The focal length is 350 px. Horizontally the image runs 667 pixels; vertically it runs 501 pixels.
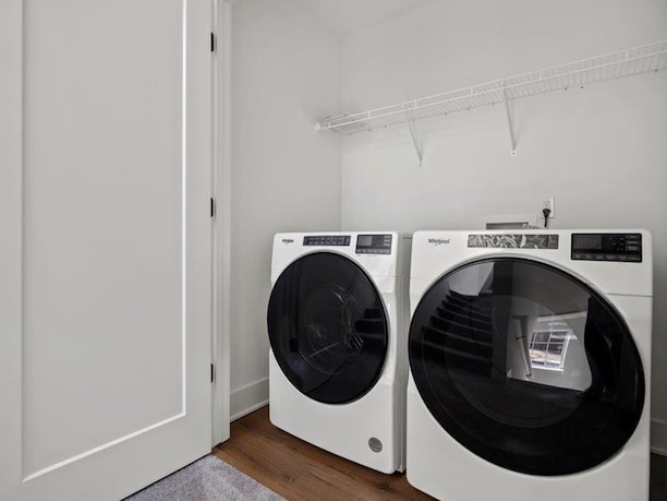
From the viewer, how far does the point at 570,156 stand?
5.63ft

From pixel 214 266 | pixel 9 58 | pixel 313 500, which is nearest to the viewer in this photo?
pixel 9 58

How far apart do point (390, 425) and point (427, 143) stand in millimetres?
1585

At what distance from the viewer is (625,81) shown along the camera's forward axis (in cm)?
160

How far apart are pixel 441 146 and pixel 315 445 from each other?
68.3 inches

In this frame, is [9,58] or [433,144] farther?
[433,144]

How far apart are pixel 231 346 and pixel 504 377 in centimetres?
127

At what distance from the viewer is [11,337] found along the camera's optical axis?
99 cm

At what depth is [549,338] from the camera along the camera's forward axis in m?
1.03

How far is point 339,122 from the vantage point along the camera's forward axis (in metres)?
2.32

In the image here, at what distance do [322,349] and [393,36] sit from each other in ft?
6.63

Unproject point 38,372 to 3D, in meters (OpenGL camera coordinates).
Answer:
(-0.90, -0.37, -1.05)

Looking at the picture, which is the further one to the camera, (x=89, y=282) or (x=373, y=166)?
(x=373, y=166)

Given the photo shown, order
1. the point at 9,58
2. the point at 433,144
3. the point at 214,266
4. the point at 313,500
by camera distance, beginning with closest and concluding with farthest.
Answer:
the point at 9,58 < the point at 313,500 < the point at 214,266 < the point at 433,144

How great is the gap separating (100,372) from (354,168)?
1.85 m

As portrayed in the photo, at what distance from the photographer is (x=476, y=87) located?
184 centimetres

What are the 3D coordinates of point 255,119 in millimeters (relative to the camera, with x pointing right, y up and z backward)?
(-425, 711, -1907)

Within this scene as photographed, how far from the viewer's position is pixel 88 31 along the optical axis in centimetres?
115

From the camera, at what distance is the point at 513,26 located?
188 cm

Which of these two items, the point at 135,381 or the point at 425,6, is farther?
the point at 425,6

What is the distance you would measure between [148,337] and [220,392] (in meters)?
0.46

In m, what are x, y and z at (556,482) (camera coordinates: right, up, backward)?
(0.64, -0.67, -1.00)

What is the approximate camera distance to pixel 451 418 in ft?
3.80
